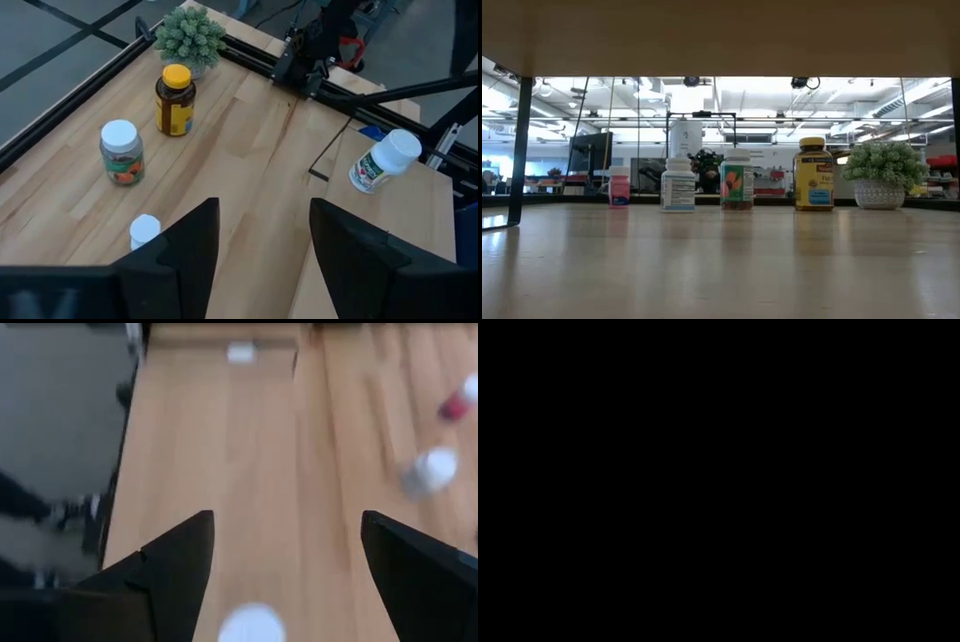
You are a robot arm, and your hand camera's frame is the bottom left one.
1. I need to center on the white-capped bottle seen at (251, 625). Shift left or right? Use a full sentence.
In the photo, the white-capped bottle seen at (251, 625) is found to the left of the gripper.
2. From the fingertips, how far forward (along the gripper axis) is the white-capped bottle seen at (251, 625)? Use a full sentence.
Counting only the direction the gripper points, the white-capped bottle seen at (251, 625) is ahead of the jaw tips by 3.0 in.
